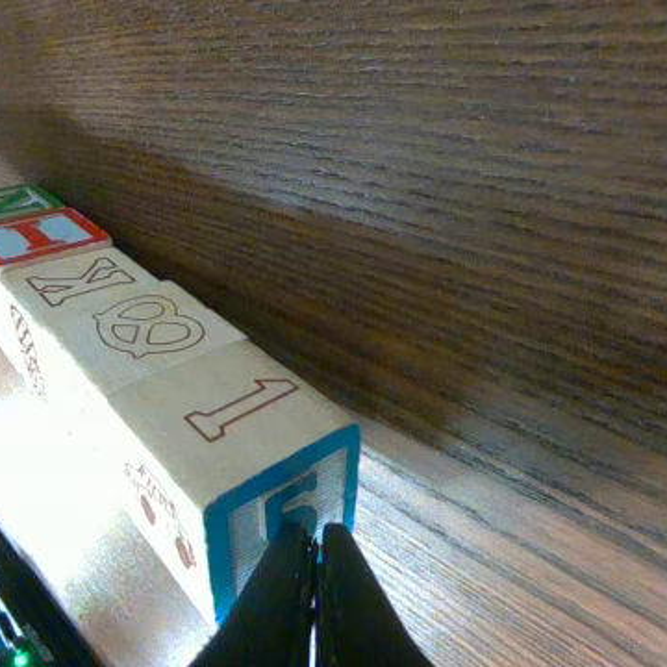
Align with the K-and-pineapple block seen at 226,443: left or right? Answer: left
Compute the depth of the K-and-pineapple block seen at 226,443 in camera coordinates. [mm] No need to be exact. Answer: Around 91 mm.
